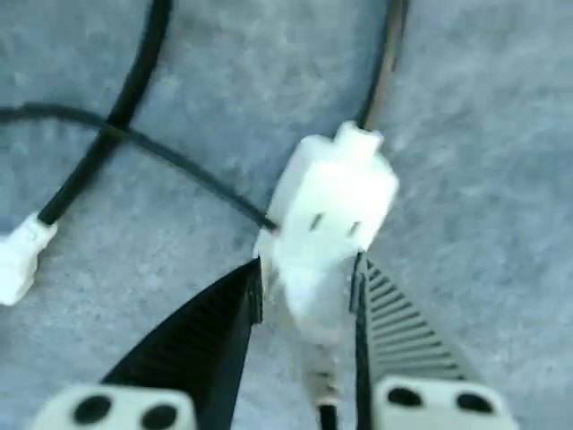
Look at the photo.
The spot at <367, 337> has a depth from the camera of 3.6 inches.
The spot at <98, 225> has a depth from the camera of 5.7 inches.
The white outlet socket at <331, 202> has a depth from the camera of 4.7 inches.
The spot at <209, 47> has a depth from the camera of 4.3 inches.
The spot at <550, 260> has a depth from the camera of 5.7 inches.
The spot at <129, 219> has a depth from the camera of 5.6 inches.
